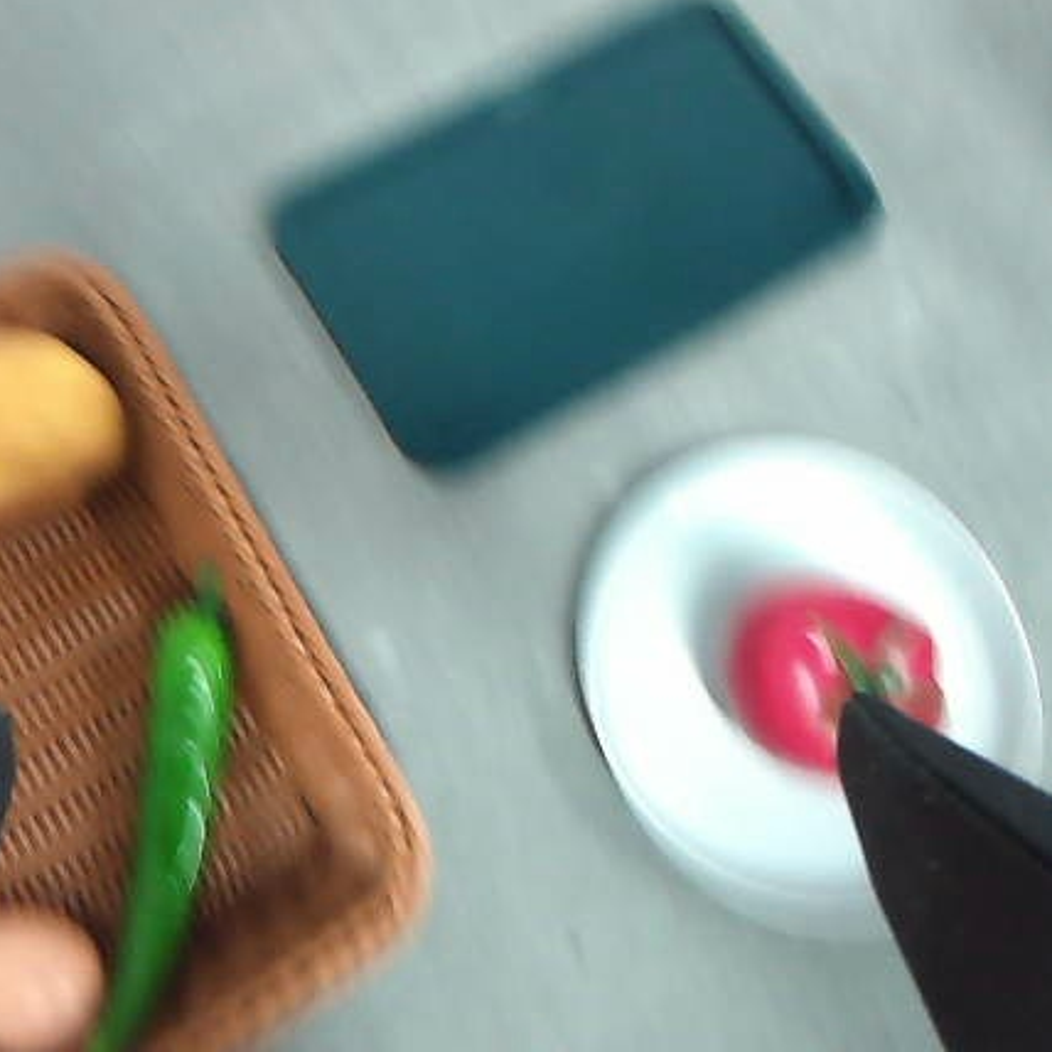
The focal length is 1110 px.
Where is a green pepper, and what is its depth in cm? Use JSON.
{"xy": [192, 709], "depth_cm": 42.2}
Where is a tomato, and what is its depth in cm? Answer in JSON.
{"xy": [819, 645], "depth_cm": 44.5}
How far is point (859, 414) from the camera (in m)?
0.52
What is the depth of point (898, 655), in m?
0.45
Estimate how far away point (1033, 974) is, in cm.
8.9
